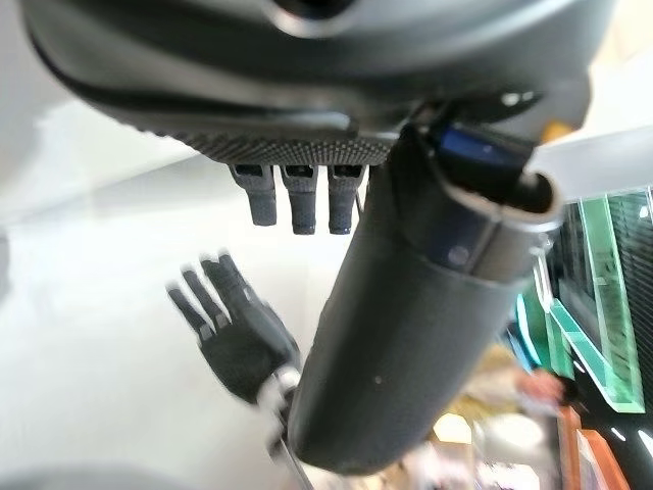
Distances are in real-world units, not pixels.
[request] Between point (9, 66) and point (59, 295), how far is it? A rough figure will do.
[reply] 15 centimeters
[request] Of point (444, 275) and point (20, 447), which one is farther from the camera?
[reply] point (20, 447)
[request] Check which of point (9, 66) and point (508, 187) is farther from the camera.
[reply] point (9, 66)
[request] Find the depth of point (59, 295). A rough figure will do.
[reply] 23 centimeters
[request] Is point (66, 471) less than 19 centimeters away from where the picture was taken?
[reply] no
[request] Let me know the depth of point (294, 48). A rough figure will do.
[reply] 4 centimeters
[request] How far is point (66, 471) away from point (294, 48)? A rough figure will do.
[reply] 36 centimeters
